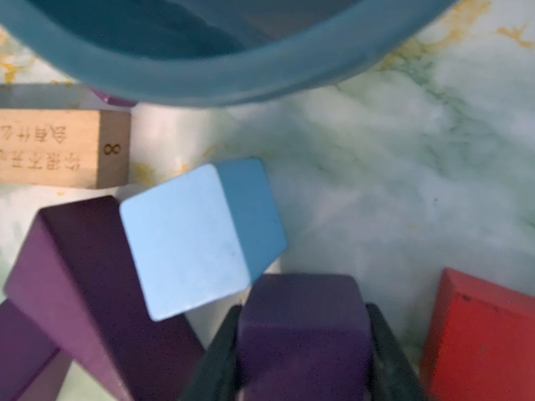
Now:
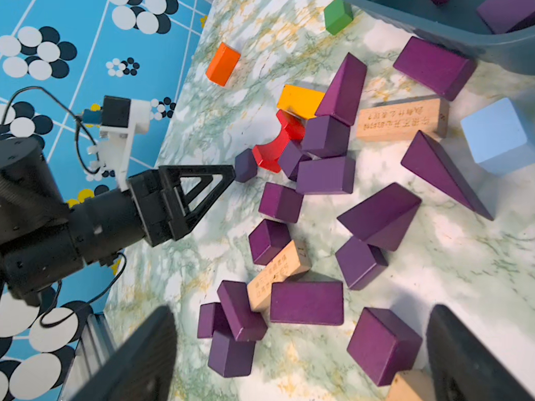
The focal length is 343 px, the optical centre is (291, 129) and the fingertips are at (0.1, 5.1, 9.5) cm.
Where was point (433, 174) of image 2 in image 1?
[69, 338]
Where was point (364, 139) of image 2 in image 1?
out of view
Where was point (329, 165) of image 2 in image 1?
out of view
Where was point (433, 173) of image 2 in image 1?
[69, 336]
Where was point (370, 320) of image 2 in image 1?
out of view
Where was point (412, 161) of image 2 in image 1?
[27, 295]
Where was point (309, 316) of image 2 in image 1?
out of view
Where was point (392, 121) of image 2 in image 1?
[7, 151]
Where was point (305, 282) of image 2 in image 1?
out of view
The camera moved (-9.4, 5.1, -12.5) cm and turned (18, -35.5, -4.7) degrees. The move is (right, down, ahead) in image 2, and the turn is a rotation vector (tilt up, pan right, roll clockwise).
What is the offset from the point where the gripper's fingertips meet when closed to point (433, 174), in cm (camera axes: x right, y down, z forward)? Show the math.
Match in image 1: (69, 338)
Lens distortion: small
Corrected for the turn = (69, 338) rotated by (-18, 35.5, 4.7) degrees = (266, 444)
Disparity in y = 444 − 174 = 270 px
Pixels from centre = 444 − 129 = 315 px
Depth = (focal length × move down − pixels from centre × move ahead) / disparity = (343 × 5.1 − 315 × (-12.5)) / 270 = (1749.3 − (-3937.5)) / 270 = 5686.8 / 270 = 21.1 cm
Right of the camera ≈ 8.7 cm
Down from the camera ≈ 2.6 cm
Offset = (right, down, depth) − fingertips = (8.7, 2.6, 21.1) − (0.1, 5.1, 9.5) = (8.6, -2.5, 11.6) cm
Would closing now pinch that exact spot? no
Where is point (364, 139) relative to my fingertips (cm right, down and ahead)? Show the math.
Match in image 1: out of view, so can't triangulate
Depth by eye ≈ 29.4 cm
Right of the camera = (x − centre x) × depth / focal length = (364 − 291) × 29.4 / 343 = 6.3 cm
Down from the camera = (y − centre y) × depth / focal length = (139 − 129) × 29.4 / 343 = 0.9 cm
Offset = (right, down, depth) − fingertips = (6.3, 0.9, 29.4) − (0.1, 5.1, 9.5) = (6.2, -4.2, 19.9) cm
Would closing now pinch that exact spot? no
